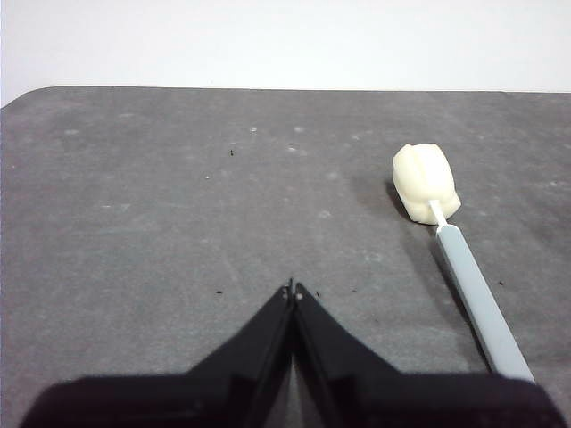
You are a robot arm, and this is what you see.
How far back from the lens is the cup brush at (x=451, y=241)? The cup brush at (x=451, y=241) sits about 32.0 cm away.
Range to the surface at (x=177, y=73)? It's 69.6 cm away.
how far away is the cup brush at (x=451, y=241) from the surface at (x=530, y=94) The distance is about 61.5 cm.
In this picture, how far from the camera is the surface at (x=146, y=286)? Looks like 29.9 cm.
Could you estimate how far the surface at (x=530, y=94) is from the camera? 77.6 cm.
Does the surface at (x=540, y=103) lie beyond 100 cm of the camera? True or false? false
